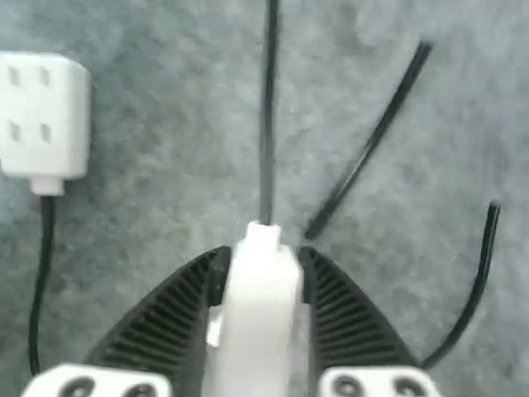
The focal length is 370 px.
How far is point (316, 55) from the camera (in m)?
0.172
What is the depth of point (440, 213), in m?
0.181
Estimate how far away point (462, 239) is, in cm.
18.3
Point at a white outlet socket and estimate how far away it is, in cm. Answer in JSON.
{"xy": [41, 112], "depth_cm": 14.8}
